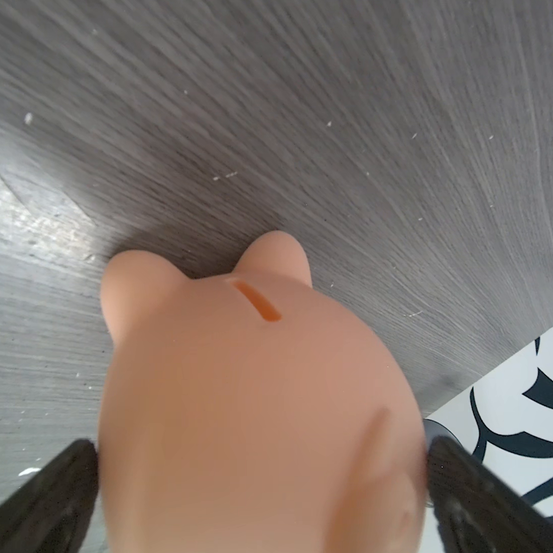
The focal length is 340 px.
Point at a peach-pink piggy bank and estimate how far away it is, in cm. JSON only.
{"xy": [261, 432], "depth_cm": 8.1}
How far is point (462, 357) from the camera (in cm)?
38.4
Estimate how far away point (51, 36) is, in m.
0.08
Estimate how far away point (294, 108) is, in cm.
11.3
